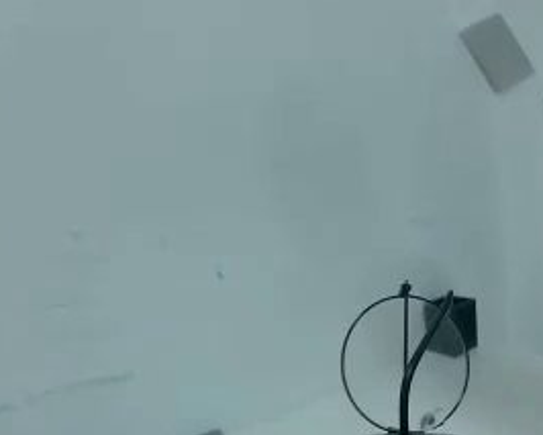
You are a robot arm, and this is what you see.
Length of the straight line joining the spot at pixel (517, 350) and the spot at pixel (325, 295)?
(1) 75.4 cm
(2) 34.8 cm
1
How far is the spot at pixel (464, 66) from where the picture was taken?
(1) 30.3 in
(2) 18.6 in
1
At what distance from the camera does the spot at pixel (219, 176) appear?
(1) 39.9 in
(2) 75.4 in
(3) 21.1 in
3
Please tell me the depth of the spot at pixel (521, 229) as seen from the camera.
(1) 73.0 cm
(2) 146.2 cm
1
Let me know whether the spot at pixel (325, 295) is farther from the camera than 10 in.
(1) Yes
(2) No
1
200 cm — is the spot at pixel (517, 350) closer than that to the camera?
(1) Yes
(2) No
1
